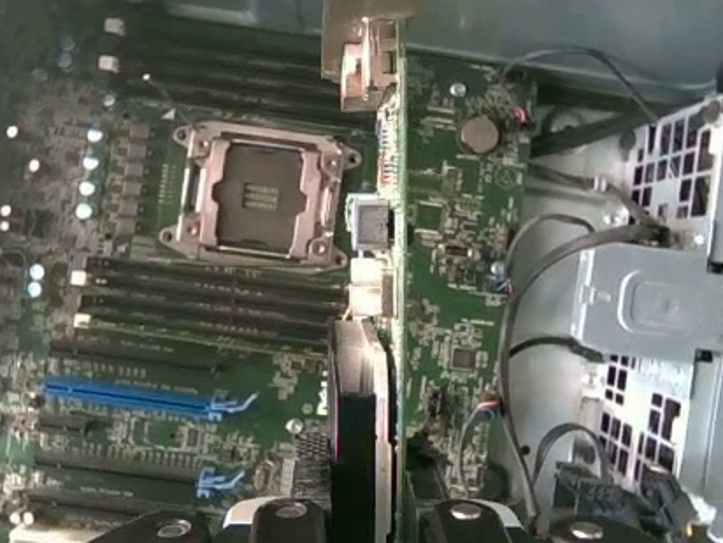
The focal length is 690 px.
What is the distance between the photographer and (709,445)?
312 mm

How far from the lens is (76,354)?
0.367 m

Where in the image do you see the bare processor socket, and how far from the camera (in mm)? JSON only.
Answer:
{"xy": [257, 192], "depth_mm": 372}

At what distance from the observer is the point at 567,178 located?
1.308ft

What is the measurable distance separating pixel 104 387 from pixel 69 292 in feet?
0.179

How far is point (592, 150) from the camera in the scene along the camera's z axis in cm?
40.5

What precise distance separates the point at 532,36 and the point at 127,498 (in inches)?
12.54

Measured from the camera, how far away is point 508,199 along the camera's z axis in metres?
0.383

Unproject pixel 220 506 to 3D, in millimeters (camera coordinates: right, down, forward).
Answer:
(-77, 128, 376)

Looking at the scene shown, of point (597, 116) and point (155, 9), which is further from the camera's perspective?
point (597, 116)

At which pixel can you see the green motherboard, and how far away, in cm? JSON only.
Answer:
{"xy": [214, 347], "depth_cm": 37.2}

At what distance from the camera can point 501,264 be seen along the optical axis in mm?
383

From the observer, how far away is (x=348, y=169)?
0.377 m

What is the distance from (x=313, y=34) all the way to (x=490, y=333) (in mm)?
190

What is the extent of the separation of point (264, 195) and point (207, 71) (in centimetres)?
7.5

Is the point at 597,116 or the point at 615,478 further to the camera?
the point at 597,116

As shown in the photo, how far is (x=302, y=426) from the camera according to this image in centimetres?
37.8

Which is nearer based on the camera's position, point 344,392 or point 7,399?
point 344,392

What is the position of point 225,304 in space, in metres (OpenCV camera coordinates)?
(-0.073, 0.018, 0.371)

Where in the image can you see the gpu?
[379, 255]
